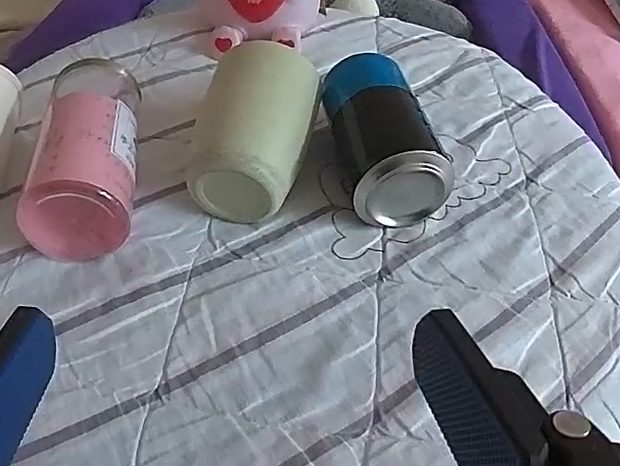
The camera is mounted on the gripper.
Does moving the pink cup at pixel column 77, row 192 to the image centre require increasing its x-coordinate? yes
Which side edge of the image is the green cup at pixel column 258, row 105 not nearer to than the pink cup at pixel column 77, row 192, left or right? left
